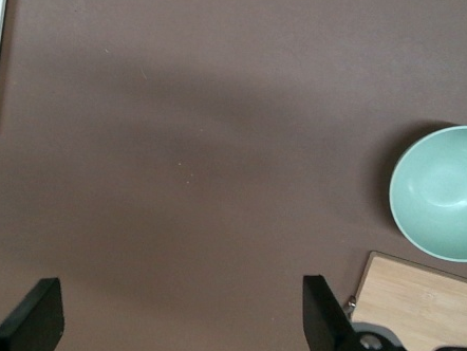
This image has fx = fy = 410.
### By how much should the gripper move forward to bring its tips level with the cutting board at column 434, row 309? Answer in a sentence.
The cutting board at column 434, row 309 lies ahead of the gripper tips, along the gripper axis, by 26.1cm.

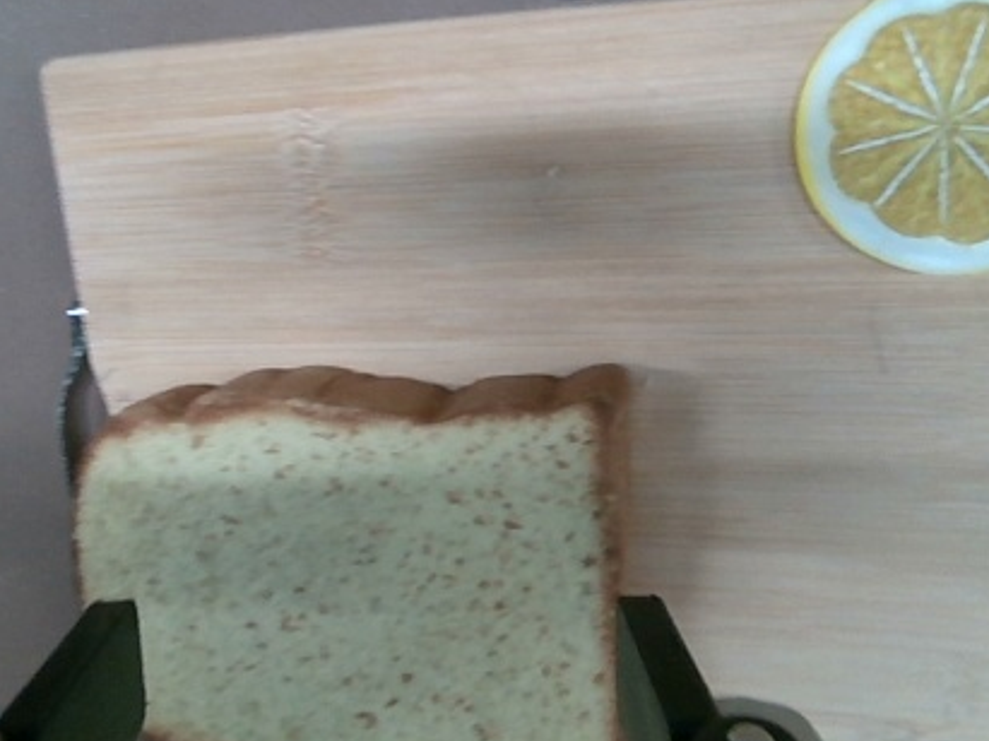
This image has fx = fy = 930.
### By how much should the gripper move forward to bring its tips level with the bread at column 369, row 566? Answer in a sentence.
The bread at column 369, row 566 lies ahead of the gripper tips, along the gripper axis, by 5.7cm.

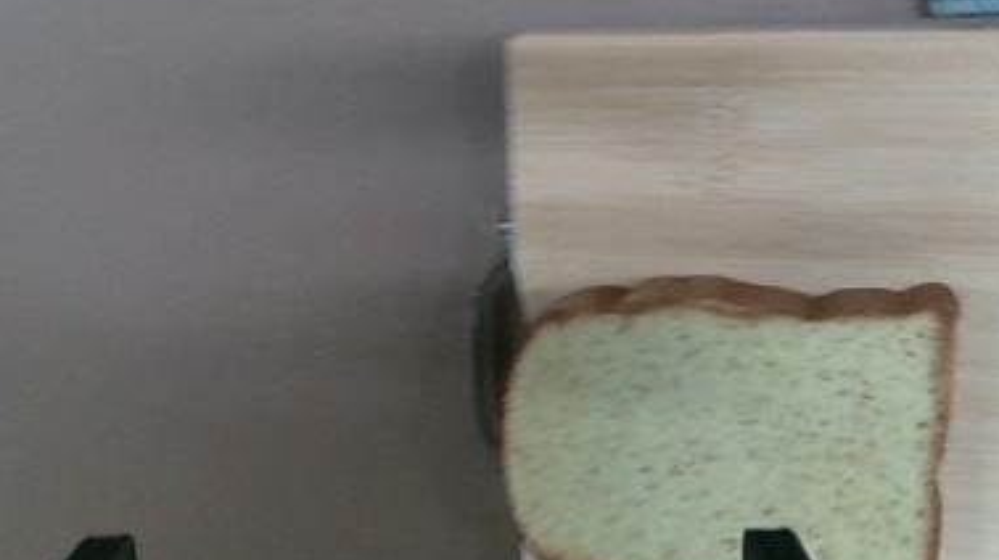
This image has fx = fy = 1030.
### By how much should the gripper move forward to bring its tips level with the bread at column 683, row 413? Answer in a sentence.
The bread at column 683, row 413 lies ahead of the gripper tips, along the gripper axis, by 16.4cm.

